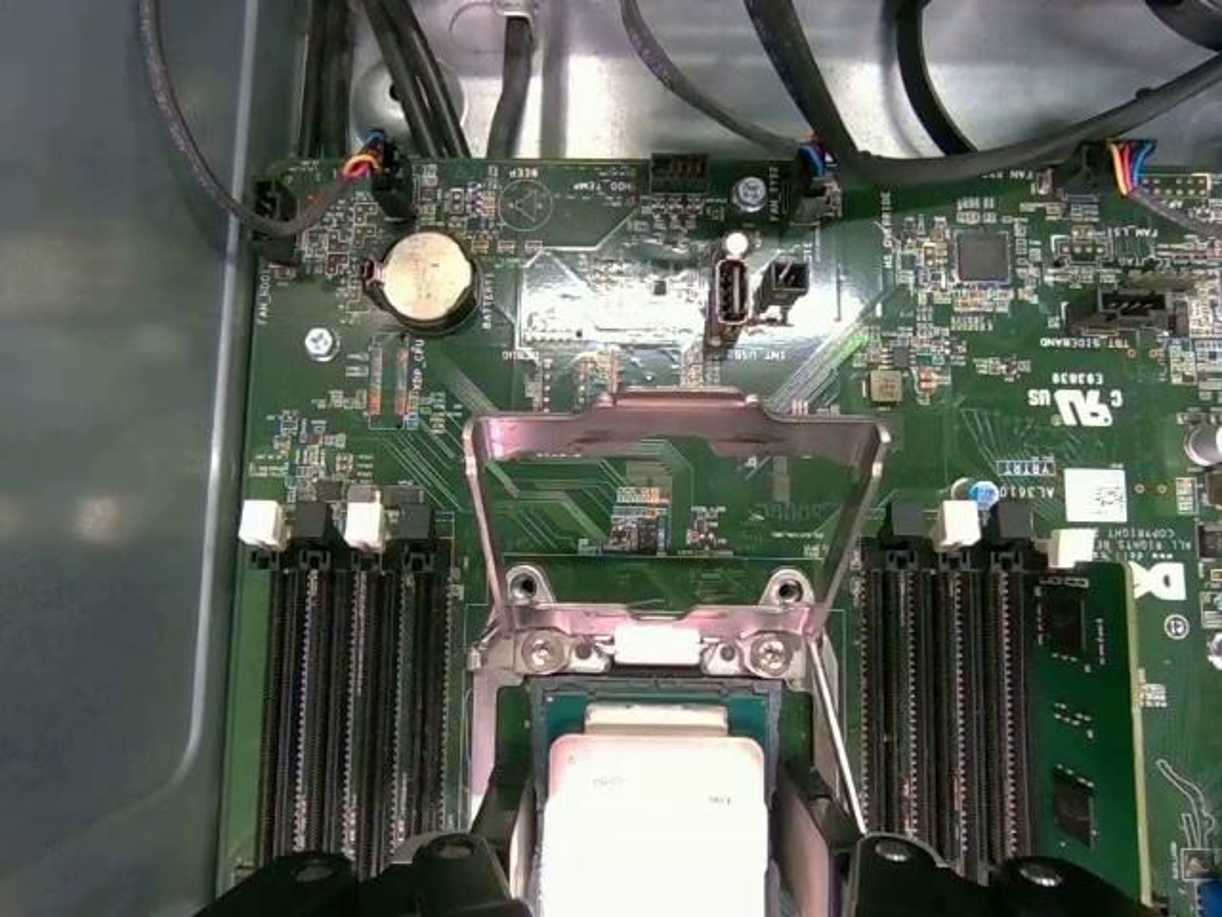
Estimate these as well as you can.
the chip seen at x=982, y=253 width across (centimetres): 1.1
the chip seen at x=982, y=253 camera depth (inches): 6.6
